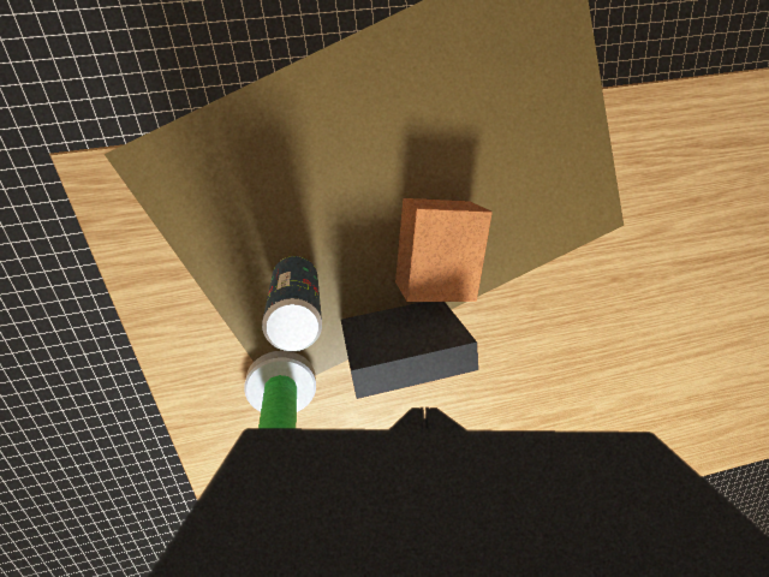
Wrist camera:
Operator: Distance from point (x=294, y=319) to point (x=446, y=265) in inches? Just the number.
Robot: 7
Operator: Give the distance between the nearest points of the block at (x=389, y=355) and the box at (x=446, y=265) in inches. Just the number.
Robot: 1
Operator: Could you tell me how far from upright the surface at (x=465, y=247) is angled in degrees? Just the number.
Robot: 90
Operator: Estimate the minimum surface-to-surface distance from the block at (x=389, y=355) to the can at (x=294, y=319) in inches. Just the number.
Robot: 2
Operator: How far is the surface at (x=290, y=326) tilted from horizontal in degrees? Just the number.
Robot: 0
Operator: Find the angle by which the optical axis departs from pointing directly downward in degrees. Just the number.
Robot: 25
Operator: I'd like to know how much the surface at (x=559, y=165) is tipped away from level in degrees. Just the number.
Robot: 0
